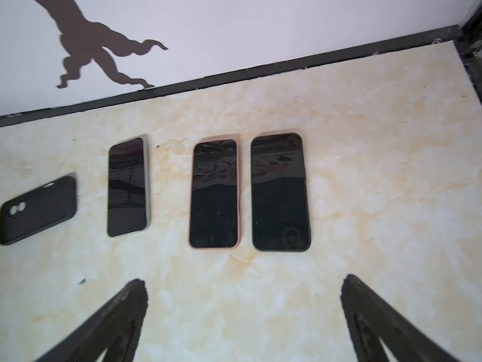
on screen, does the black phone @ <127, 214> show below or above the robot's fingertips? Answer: above
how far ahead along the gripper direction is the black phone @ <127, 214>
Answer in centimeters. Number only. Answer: 19.2
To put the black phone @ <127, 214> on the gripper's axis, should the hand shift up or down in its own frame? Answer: down
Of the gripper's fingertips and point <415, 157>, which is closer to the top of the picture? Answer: point <415, 157>
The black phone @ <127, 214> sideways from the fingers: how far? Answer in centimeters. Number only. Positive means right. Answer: -17.4
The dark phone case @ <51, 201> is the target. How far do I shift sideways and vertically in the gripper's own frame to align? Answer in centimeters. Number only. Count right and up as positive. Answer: (-33.4, -11.7)
